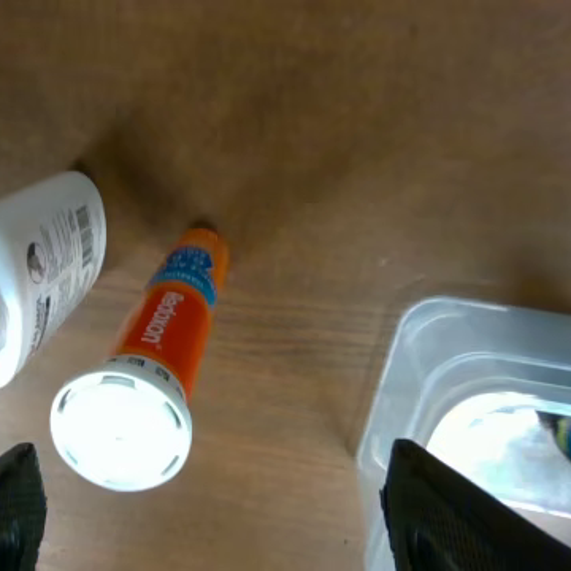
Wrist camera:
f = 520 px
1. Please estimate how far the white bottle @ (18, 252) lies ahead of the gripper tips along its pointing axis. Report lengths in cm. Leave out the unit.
8.0
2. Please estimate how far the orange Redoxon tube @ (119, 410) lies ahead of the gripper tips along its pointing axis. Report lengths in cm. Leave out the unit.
2.4
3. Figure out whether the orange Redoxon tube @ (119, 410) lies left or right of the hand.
left
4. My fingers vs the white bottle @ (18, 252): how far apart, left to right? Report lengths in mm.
left 63
